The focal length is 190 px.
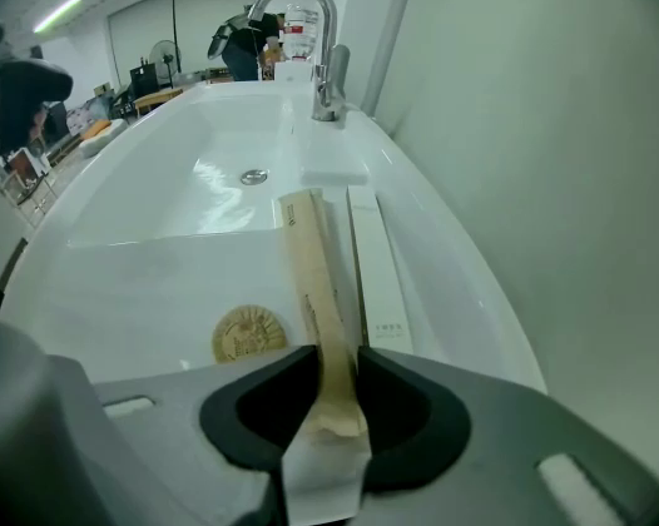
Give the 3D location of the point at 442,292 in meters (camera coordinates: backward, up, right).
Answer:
(-0.128, -0.022, 0.084)

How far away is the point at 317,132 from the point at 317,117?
0.066 meters

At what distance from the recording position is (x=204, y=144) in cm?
45.1

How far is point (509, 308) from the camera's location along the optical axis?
10.0 centimetres

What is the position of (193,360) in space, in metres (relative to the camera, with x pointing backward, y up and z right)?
(-0.121, -0.075, -0.104)

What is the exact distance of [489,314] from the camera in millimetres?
104

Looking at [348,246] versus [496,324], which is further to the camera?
[348,246]

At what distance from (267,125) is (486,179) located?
623mm

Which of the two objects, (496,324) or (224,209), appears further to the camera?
(224,209)

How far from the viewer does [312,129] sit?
30.2 centimetres

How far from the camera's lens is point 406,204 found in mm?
173

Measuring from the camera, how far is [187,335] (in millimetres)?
117

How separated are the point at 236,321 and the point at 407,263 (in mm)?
140

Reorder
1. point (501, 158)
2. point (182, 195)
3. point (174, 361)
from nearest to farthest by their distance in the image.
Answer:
point (174, 361)
point (501, 158)
point (182, 195)

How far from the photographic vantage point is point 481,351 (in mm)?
98

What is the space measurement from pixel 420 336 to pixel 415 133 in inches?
16.24

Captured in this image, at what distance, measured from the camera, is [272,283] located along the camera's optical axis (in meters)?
0.142

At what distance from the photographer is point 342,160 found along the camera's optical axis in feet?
0.784

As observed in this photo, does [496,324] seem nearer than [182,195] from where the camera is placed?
Yes

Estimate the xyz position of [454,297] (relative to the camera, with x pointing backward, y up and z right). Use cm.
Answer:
(-12.2, -2.6, 9.0)

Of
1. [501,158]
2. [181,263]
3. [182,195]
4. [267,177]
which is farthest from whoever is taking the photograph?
[267,177]

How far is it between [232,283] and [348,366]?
4.13 inches

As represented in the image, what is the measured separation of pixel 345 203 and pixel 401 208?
0.061 m
